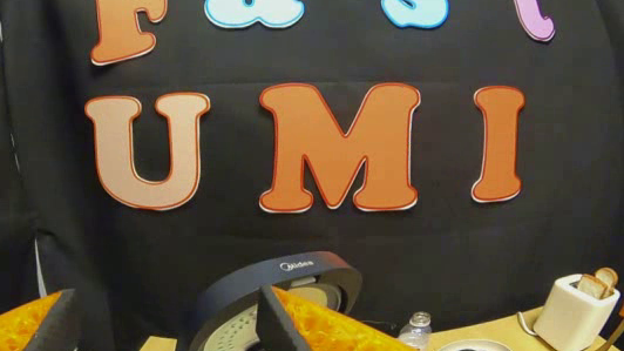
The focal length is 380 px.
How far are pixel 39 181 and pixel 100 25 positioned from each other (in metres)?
0.491

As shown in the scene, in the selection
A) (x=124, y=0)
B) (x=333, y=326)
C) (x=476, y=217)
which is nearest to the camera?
(x=333, y=326)

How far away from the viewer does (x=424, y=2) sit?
784 mm

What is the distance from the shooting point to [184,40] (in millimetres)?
749

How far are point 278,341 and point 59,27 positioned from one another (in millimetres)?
976

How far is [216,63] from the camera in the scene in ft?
2.489

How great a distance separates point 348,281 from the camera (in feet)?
1.335

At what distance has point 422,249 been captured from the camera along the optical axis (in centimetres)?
85.1

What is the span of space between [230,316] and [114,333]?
855mm

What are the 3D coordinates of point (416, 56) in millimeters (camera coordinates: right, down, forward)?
(257, -283, 797)

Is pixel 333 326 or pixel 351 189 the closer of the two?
pixel 333 326

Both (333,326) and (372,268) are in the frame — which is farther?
(372,268)

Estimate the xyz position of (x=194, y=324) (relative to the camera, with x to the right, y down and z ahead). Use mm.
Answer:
(-101, 168, 330)

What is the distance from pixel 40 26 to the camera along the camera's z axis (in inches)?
27.85

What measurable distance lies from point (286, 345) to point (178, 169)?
0.730 metres

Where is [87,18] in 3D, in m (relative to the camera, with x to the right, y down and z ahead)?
(-0.520, -0.442, 0.713)

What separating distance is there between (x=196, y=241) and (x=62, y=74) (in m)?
0.583

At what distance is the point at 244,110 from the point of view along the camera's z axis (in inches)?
30.37

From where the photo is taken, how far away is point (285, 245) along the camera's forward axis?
826 mm

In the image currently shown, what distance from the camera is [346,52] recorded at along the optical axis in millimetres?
780

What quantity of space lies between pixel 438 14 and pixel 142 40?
0.710 metres

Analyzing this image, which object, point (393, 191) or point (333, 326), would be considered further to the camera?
point (393, 191)

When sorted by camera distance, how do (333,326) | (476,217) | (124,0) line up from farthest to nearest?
(476,217) → (124,0) → (333,326)
